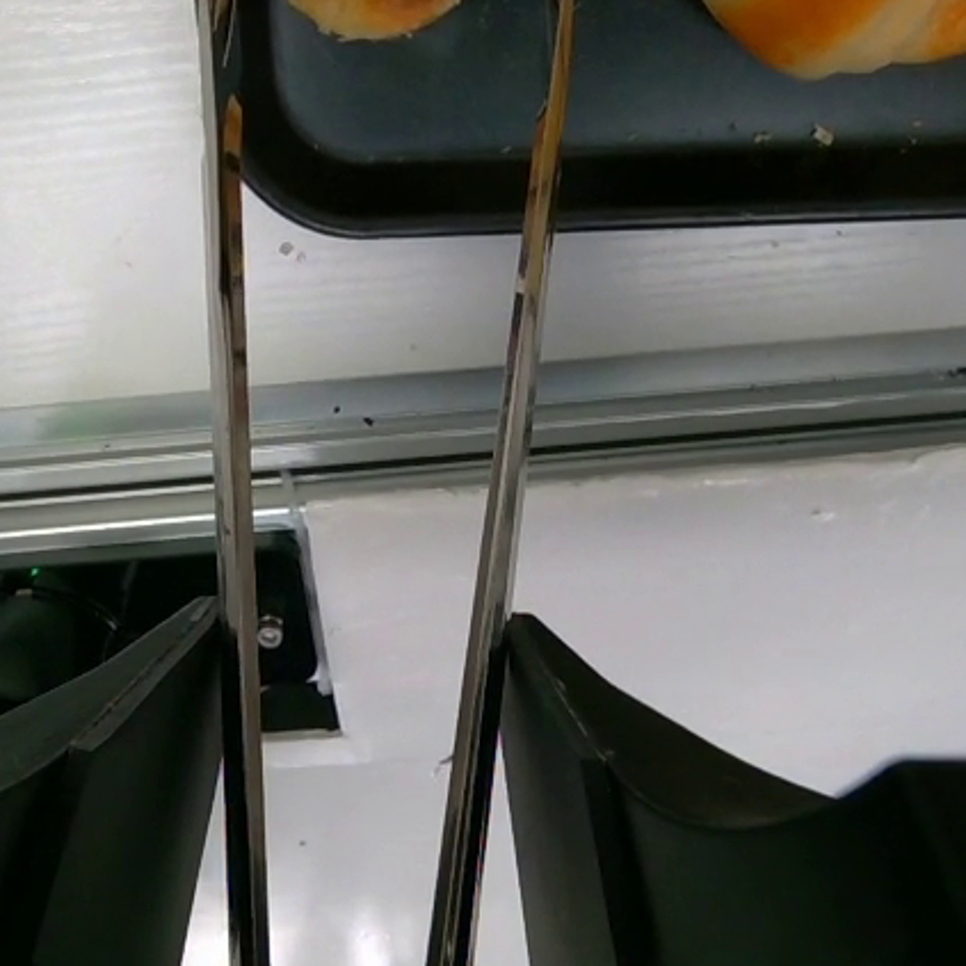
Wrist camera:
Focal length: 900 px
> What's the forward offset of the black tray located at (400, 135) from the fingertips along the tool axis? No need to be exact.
162 mm
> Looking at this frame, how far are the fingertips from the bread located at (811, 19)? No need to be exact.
172 mm
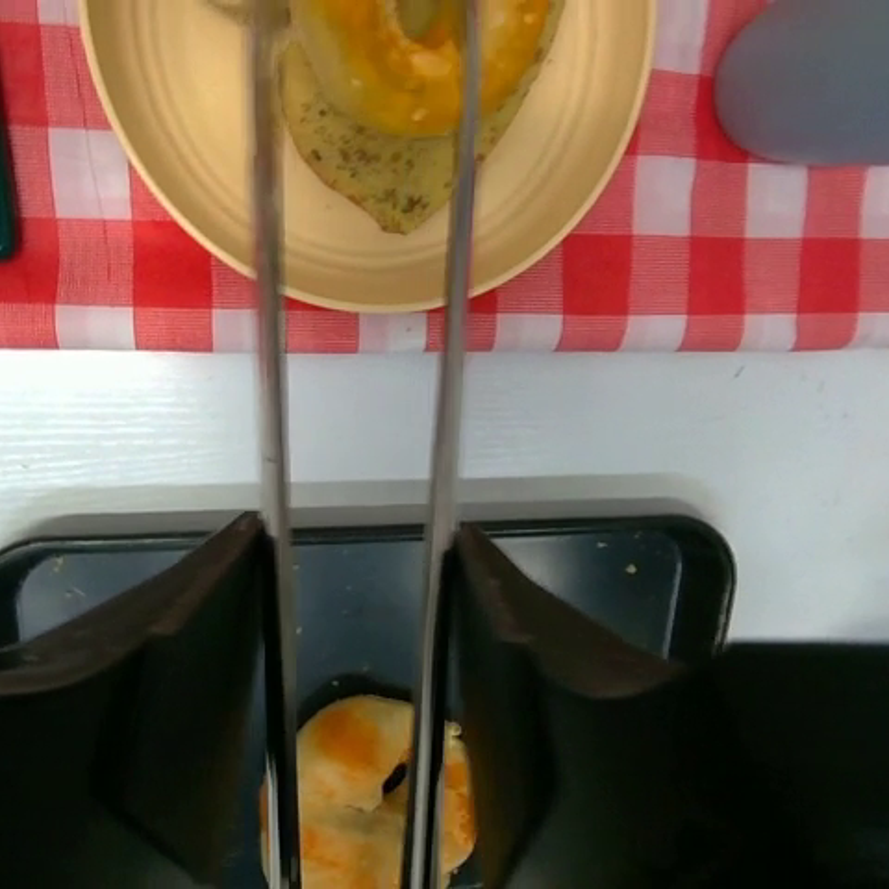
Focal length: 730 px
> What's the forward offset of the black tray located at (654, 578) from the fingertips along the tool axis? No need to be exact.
99 mm
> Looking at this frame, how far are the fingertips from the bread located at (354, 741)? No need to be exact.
209 mm
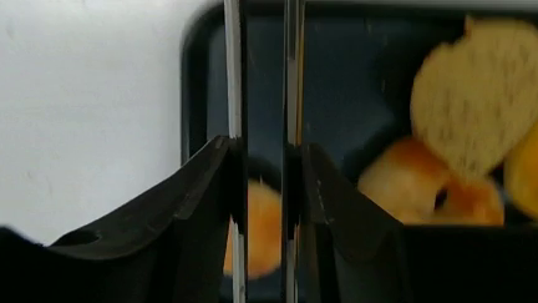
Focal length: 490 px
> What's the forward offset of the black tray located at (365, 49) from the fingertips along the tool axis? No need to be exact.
150 mm
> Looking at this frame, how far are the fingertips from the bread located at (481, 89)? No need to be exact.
207 mm
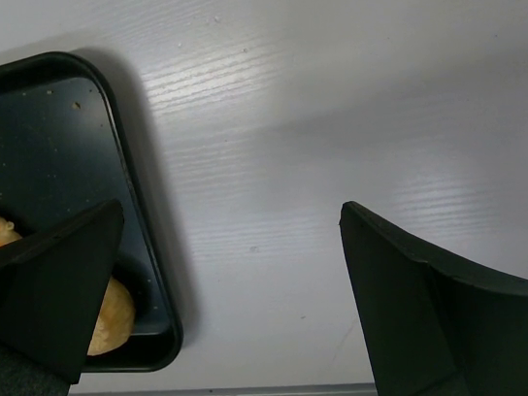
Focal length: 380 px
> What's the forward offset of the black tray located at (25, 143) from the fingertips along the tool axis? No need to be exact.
109 mm
